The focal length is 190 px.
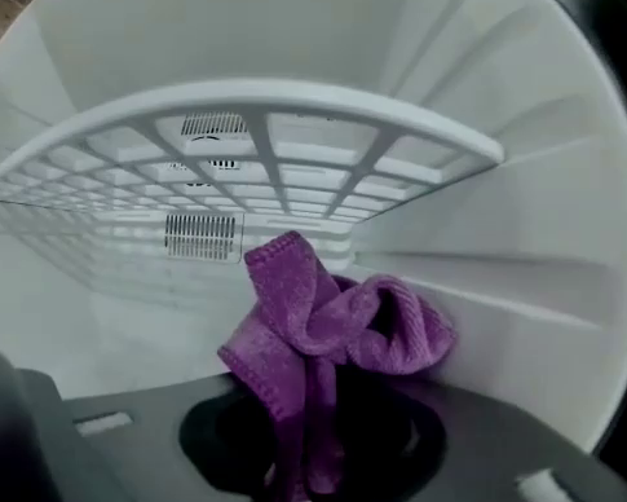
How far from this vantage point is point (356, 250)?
18.4 centimetres

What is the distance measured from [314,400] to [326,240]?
0.150 meters

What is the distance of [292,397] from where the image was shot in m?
0.067

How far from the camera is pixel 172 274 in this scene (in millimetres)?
194

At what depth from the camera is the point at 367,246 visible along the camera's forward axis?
15.9 cm

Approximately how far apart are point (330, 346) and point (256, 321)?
36 mm

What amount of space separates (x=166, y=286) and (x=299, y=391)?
207 mm

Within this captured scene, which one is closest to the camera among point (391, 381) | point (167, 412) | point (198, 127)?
point (167, 412)

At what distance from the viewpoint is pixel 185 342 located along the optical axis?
19.3 cm

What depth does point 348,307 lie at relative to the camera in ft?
0.270

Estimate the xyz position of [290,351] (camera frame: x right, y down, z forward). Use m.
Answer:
(-0.010, 0.043, 0.076)

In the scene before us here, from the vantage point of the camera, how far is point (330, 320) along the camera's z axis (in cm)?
8.0

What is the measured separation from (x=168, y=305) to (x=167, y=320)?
0.060 ft

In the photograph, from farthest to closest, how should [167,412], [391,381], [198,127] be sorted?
[198,127]
[391,381]
[167,412]

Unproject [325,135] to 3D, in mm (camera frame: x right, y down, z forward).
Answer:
(11, -118, 184)

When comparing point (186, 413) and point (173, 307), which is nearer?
point (186, 413)

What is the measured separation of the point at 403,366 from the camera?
2.75 inches

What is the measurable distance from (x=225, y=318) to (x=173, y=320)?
0.223ft

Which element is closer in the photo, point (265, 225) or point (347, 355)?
point (347, 355)

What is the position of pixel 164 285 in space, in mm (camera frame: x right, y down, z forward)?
(-174, 37, 193)

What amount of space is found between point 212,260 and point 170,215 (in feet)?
0.249

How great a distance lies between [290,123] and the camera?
18.1 centimetres

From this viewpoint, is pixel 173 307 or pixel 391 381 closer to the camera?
pixel 391 381
